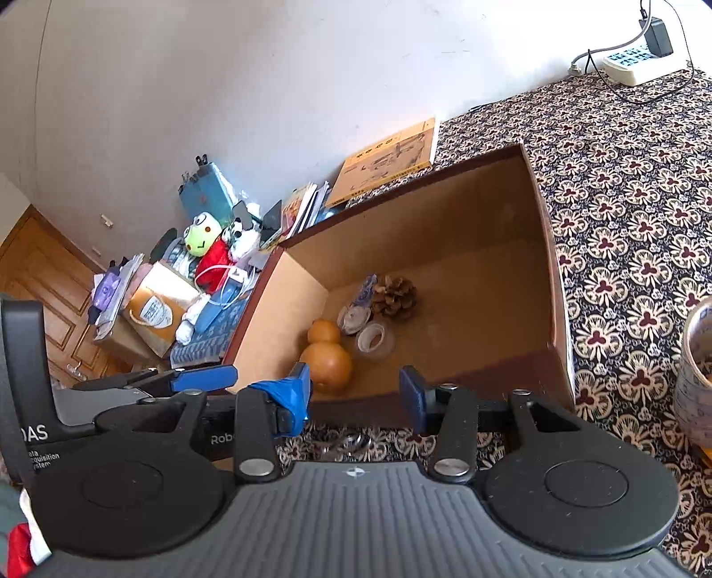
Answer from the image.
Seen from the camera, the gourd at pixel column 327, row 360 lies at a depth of 31.8 cm.
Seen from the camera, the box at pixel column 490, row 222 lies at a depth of 31.2 cm.
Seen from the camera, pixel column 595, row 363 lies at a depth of 19.9 cm.
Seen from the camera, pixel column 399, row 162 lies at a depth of 57.3 cm.
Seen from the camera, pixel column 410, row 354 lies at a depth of 32.0 cm.
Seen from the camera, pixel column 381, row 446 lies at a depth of 27.7 cm.
